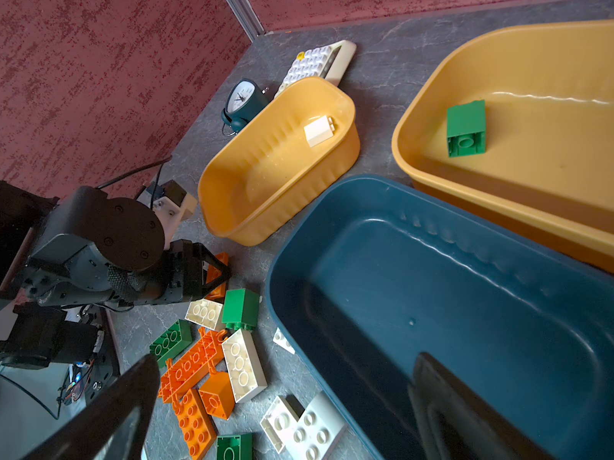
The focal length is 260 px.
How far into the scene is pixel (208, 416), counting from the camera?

30.2 cm

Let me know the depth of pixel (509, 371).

21.1 cm

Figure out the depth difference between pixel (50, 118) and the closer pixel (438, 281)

23.9 cm

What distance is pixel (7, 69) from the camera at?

42.7 cm

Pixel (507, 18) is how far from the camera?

34.6 cm

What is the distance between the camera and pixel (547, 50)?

25.1 cm

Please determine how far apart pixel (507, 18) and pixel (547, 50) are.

14.0 cm

